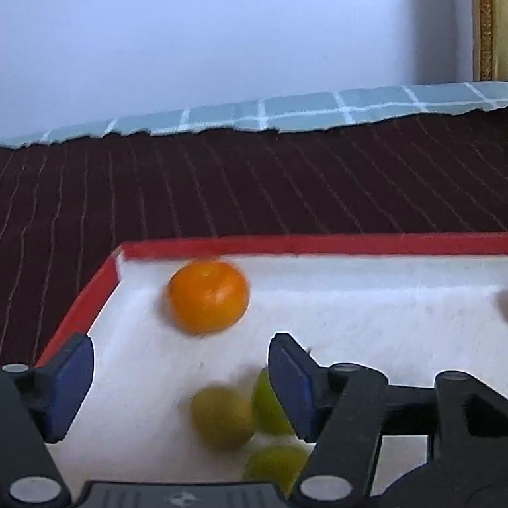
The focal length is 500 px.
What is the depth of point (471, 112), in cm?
43.6
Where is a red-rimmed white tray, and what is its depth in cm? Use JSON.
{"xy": [412, 309], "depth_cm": 24.8}
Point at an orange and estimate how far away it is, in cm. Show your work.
Position in the image: (206, 291)
Opposite edges: (169, 301), (248, 290)
Span in pixels = sqrt((248 - 169)^2 + (301 - 290)^2) = 80 px
True span ≈ 4.3 cm
Distance = focal length * true span / span in pixels = 500 * 4.3 / 80 = 26.9 cm
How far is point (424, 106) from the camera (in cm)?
49.7
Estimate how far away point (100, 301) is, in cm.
27.2
